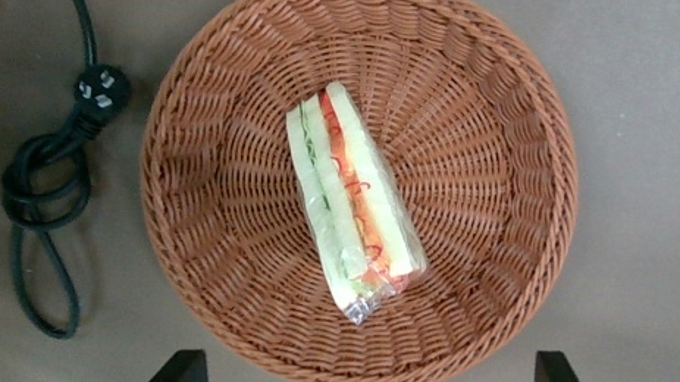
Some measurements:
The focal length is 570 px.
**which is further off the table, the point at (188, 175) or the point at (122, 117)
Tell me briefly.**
It's the point at (188, 175).

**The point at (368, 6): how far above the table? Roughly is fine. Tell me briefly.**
It's 40 millimetres up.

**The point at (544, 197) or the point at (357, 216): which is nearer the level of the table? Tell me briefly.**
The point at (544, 197) is lower.

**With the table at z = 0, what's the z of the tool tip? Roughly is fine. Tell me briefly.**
The drop is 275 millimetres.

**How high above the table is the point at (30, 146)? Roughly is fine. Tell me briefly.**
Its height is 17 millimetres.

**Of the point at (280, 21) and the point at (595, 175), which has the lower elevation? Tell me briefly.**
The point at (595, 175) is lower.

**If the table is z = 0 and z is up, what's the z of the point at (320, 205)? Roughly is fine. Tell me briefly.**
It's 90 millimetres up.

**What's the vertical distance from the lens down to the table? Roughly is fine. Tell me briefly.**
It's 423 millimetres up.

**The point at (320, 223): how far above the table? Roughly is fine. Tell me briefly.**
It's 102 millimetres up.

